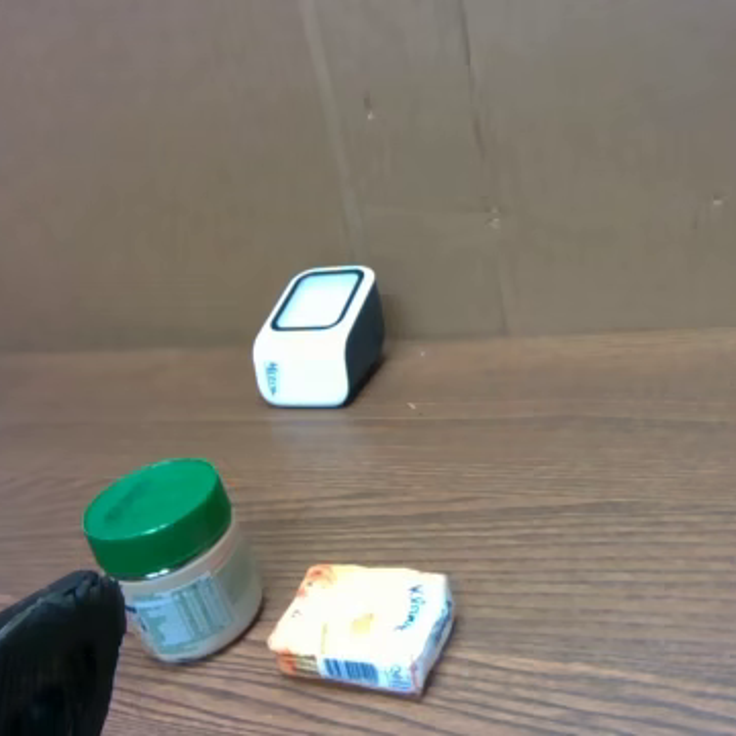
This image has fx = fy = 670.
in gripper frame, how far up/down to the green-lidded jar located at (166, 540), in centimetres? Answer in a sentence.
The TCP, moving up or down in the tool frame to center on the green-lidded jar located at (166, 540), needs to go 13.0 centimetres down.
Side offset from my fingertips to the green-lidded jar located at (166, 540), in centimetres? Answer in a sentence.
The horizontal offset in the image from the tool tip to the green-lidded jar located at (166, 540) is 13.8 centimetres left.
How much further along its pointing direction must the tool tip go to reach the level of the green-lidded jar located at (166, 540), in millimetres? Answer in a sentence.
The forward distance from the fingertips along the gripper's axis to the green-lidded jar located at (166, 540) is 172 millimetres.
